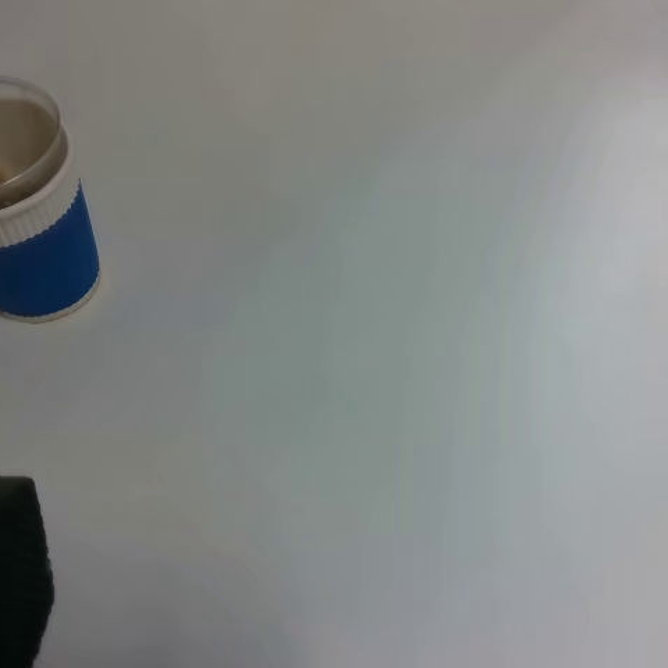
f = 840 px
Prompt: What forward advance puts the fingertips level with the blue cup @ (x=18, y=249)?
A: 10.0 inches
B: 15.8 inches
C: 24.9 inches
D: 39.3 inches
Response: A

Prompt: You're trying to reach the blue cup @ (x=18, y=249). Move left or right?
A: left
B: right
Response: A

